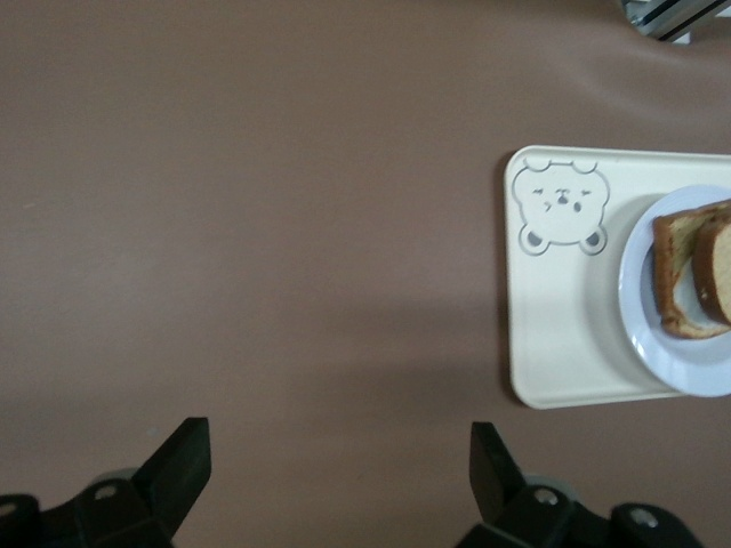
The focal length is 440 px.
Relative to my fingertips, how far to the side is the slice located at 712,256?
33.1 centimeters to the right.
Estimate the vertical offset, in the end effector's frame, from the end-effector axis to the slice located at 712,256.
6.1 centimeters up.
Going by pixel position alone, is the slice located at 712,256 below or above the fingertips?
Above.
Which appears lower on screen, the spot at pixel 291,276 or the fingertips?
The fingertips.
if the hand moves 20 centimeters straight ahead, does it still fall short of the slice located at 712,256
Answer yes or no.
Yes.
